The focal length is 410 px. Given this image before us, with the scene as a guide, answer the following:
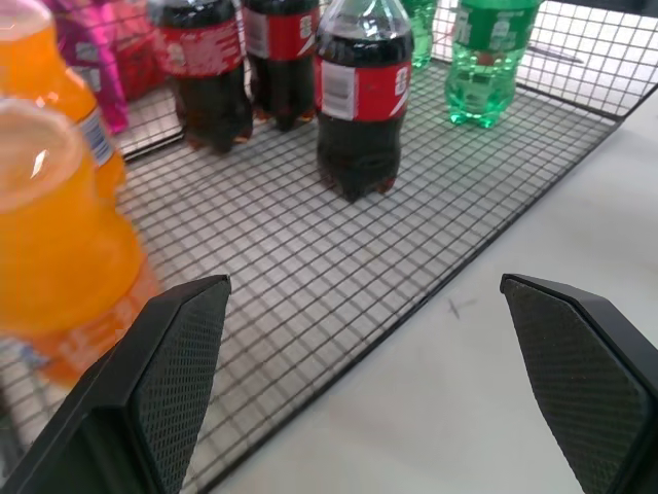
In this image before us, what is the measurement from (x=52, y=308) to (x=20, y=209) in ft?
0.128

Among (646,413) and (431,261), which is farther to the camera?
(431,261)

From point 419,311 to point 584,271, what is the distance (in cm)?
10.9

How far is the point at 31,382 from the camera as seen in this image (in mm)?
205

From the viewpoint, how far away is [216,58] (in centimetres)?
27.7

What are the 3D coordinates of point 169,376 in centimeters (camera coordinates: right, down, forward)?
(-2.7, 2.2, 6.9)

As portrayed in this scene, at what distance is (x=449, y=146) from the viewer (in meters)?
0.350

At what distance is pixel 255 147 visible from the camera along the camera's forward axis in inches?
13.74

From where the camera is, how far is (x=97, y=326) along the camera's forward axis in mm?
158

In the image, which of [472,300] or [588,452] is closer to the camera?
[588,452]

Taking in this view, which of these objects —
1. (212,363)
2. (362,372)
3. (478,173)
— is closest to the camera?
(212,363)

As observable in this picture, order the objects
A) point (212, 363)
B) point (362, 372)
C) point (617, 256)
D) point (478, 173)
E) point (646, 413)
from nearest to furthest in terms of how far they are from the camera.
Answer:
point (646, 413) < point (212, 363) < point (362, 372) < point (617, 256) < point (478, 173)

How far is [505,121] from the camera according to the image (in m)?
0.376

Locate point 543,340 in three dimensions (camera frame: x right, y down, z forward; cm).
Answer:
(4.5, 1.9, 8.4)

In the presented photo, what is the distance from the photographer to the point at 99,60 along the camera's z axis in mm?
324

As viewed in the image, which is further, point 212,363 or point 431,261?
point 431,261

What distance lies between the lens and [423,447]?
7.09 inches

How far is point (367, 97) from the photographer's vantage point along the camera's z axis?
0.775ft

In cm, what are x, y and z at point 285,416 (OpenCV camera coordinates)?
(-2.0, 7.9, 19.1)

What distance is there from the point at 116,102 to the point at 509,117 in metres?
0.355

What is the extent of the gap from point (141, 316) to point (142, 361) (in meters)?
0.014

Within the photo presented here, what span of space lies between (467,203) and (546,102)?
19.0 centimetres
